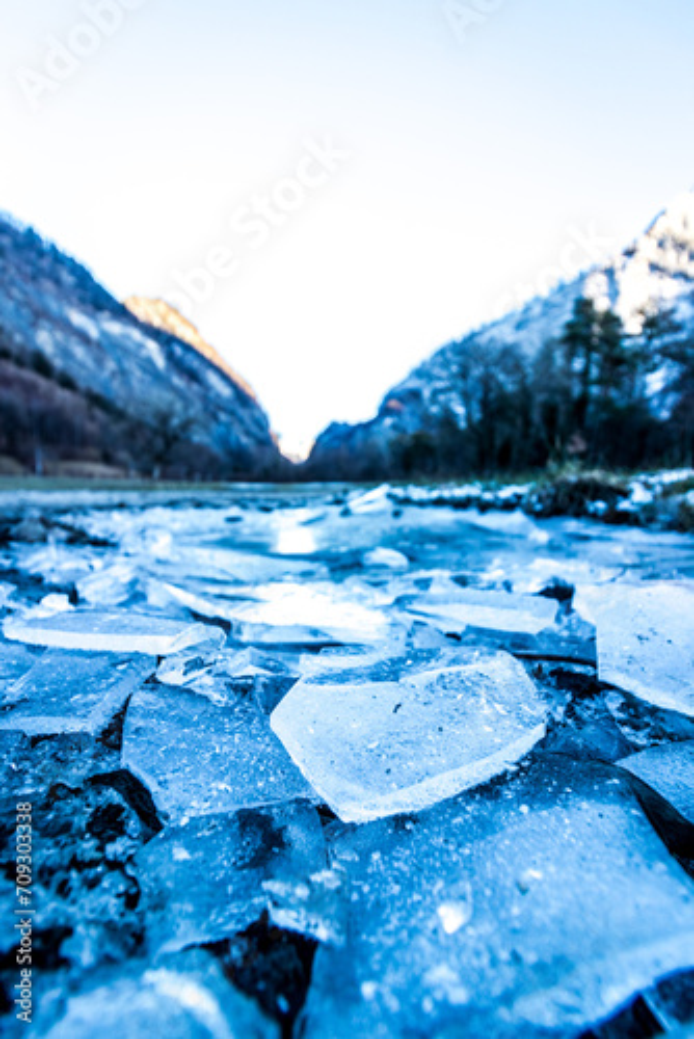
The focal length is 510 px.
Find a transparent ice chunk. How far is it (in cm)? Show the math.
Position in the image: (410, 732)
Opposite edges: (289, 753), (547, 707)
Span in the image = √((547 - 289)² + (753 - 707)²) = 262 px
Physical span ≈ 20.0 cm
Distance = focal length · physical span / span in the image = 510 · 20.0 / 262 = 38.9 cm
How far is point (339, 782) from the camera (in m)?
0.346
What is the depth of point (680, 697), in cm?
43.3
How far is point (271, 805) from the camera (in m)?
0.346
